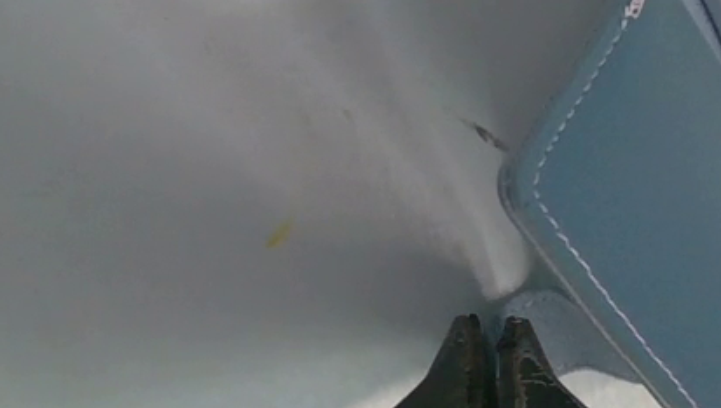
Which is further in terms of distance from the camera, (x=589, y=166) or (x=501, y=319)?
(x=501, y=319)

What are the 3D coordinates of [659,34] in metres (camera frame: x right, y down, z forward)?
(0.054, -0.031, 0.129)

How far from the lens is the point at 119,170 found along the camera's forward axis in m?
0.128

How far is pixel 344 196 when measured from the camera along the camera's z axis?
0.139 m

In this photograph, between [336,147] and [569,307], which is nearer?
[336,147]

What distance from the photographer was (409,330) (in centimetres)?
15.0

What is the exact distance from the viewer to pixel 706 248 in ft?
0.414

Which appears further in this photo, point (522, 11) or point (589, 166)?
point (522, 11)

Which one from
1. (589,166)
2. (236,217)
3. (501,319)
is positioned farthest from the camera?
(501,319)

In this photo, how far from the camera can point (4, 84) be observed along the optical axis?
12.1cm

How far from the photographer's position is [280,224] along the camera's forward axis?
137 millimetres

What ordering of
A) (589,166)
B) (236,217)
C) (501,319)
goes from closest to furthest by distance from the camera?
(589,166), (236,217), (501,319)

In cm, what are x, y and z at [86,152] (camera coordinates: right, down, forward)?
(-4.1, -0.8, 12.6)

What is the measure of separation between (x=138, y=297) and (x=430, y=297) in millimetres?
53

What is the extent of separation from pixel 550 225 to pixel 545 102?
1.83 inches

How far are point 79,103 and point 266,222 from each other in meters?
0.034

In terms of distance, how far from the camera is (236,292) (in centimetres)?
13.8

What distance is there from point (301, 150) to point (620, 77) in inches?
2.21

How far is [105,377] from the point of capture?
0.136 m

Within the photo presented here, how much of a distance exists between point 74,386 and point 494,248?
0.079 metres

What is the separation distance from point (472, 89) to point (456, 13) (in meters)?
0.014

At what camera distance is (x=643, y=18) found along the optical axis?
0.128 meters

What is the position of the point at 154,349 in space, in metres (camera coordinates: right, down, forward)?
(-0.035, 0.025, 0.137)
